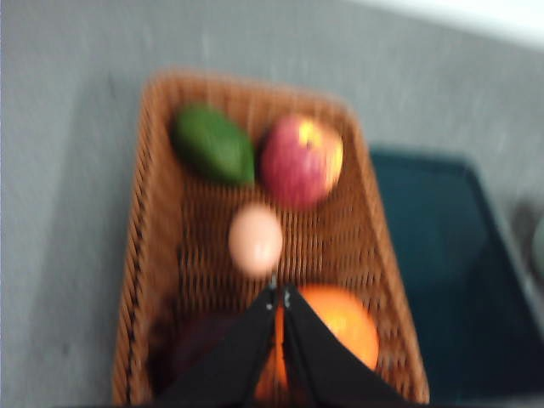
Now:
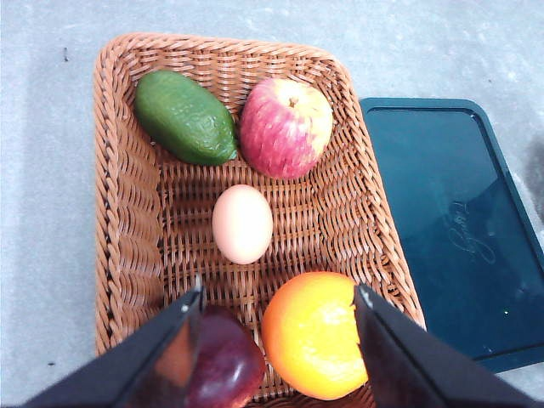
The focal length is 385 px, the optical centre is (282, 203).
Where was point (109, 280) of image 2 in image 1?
[137, 270]
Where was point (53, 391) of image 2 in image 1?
on the gripper
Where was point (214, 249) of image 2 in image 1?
[226, 259]
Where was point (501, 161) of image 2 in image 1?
[492, 212]
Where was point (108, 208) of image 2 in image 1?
[142, 209]
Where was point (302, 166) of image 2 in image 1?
[312, 193]
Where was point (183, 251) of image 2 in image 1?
[198, 257]
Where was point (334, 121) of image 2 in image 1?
[343, 159]
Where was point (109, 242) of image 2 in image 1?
[140, 238]
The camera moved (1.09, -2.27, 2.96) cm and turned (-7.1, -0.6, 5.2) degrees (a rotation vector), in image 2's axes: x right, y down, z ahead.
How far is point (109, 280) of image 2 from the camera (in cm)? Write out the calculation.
Match in image 1: (137, 270)
Lens distortion: small
With the camera's turn undone = (137, 270) rotated by (7.1, 0.6, -5.2) degrees = (148, 234)
Parallax in y = 234 - 280 = -46 px
Pixels from centre = 234 - 203 = 31 px
Depth = (focal length × move down - pixels from centre × move ahead) / parallax = (385 × (-2.27) - 31 × 2.96) / (-46) = (-873.95 - 91.76) / (-46) = -965.71 / (-46) = 21.0 cm
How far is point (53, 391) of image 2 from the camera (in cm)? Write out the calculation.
Match in image 1: it moves with the camera, so can't triangulate
Depth ≈ 7.2 cm
